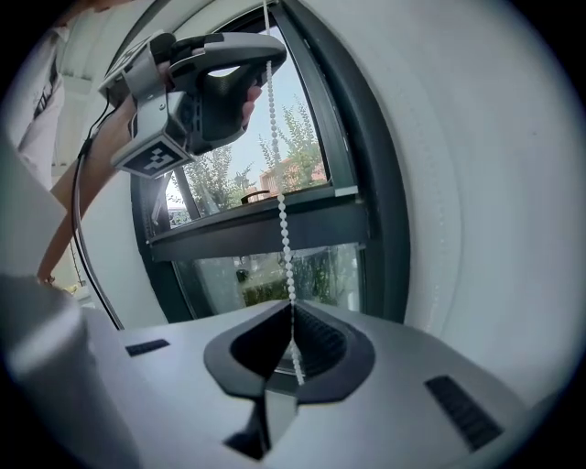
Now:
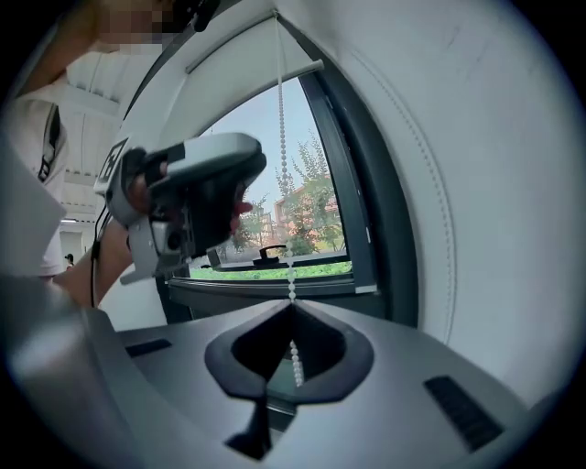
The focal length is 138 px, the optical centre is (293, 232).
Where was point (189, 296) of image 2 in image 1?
[169, 248]
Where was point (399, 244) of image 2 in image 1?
[373, 130]
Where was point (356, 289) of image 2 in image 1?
[336, 192]
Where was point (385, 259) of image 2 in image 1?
[362, 152]
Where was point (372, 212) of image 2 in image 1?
[346, 117]
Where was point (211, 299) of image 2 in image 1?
[190, 242]
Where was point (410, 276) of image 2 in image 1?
[390, 161]
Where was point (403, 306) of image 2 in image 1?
[388, 194]
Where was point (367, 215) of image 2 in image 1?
[342, 121]
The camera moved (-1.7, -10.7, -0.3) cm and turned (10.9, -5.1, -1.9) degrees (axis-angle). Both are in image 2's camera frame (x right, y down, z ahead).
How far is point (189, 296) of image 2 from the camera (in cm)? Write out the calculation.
Same point in image 1: (169, 248)
Lens distortion: too large to triangulate
Depth by eye ≈ 37.6 cm
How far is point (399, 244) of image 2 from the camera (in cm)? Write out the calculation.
Same point in image 1: (373, 130)
Lens distortion: too large to triangulate
Depth by eye ≈ 14.3 cm
